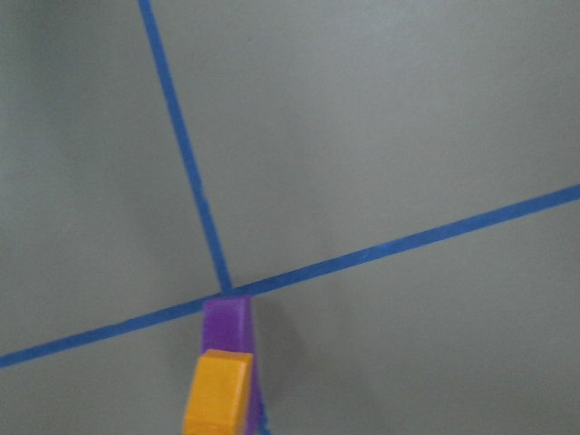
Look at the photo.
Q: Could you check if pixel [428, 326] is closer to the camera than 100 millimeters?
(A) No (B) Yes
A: A
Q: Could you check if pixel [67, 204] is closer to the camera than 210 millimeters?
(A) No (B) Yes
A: A
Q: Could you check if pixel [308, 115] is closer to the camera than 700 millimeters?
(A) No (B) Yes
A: B
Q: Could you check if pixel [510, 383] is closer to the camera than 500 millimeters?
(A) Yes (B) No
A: A
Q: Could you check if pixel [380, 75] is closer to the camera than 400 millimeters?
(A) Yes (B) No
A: A
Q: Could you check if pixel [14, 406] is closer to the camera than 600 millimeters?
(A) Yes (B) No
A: A
